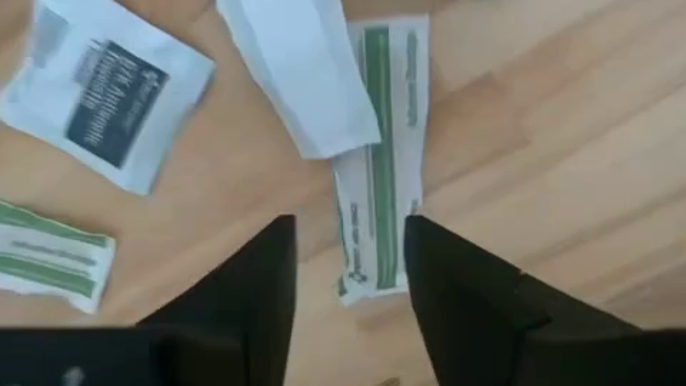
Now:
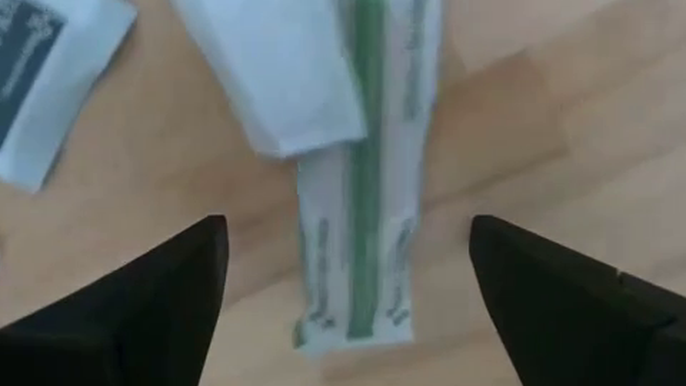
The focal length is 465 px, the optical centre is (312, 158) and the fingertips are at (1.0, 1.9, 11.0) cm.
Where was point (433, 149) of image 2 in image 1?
[430, 146]
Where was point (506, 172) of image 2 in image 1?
[484, 160]
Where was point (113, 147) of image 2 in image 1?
[200, 160]
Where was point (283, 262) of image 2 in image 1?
[328, 234]
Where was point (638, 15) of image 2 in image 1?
[567, 44]
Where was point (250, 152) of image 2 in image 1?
[299, 157]
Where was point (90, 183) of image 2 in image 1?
[184, 186]
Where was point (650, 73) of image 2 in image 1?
[581, 84]
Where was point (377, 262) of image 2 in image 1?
[395, 231]
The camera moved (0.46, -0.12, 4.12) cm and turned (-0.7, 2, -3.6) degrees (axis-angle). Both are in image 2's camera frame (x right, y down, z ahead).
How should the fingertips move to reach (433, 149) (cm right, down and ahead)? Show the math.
Same point in image 1: (430, 146)
Lens distortion: small
With the camera's turn undone = (430, 146) rotated by (0.7, -2, 3.6) degrees = (414, 147)
Shift in x = 414 - 433 = -19 px
Pixels from centre = 414 - 312 = 102 px
Depth = (focal length × move right - pixels from centre × move ahead) / shift = (465 × 0.46 - 102 × 4.12) / (-19) = (213.9 - 420.24) / (-19) = -206.34 / (-19) = 10.9 cm
Right of the camera = (x - centre x) × depth / focal length = (433 - 312) × 10.9 / 465 = 2.8 cm
Down from the camera = (y - centre y) × depth / focal length = (149 - 158) × 10.9 / 465 = -0.2 cm
From the fingertips = (right, down, depth) - fingertips = (2.8, -0.2, 10.9) - (1.0, 1.9, 11.0) = (1.8, -2.1, -0.1) cm
Between the fingers? no
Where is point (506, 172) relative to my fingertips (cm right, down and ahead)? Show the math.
Same point in image 1: (484, 160)
Lens distortion: small
With the camera's turn undone = (484, 160) rotated by (0.7, -2, 3.6) degrees = (465, 164)
Shift in x = 465 - 506 = -41 px
Pixels from centre = 465 - 312 = 153 px
Depth = (focal length × move right - pixels from centre × move ahead) / shift = (465 × 0.46 - 153 × 4.12) / (-41) = (213.9 - 630.36) / (-41) = -416.46 / (-41) = 10.2 cm
Right of the camera = (x - centre x) × depth / focal length = (506 - 312) × 10.2 / 465 = 4.3 cm
Down from the camera = (y - centre y) × depth / focal length = (172 - 158) × 10.2 / 465 = 0.3 cm
From the fingertips = (right, down, depth) - fingertips = (4.3, 0.3, 10.2) - (1.0, 1.9, 11.0) = (3.3, -1.6, -0.8) cm
Between the fingers? maybe
